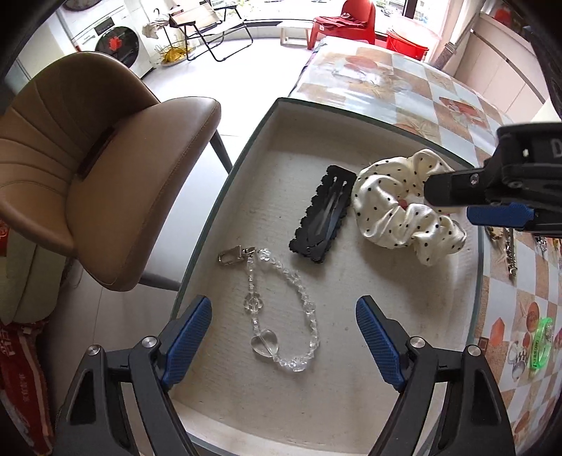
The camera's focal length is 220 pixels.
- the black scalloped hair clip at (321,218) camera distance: 161 millimetres
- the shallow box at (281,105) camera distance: 176 millimetres
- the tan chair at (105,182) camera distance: 358 millimetres
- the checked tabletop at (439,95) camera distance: 224 millimetres
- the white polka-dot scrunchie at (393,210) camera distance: 141 millimetres
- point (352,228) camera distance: 163 millimetres
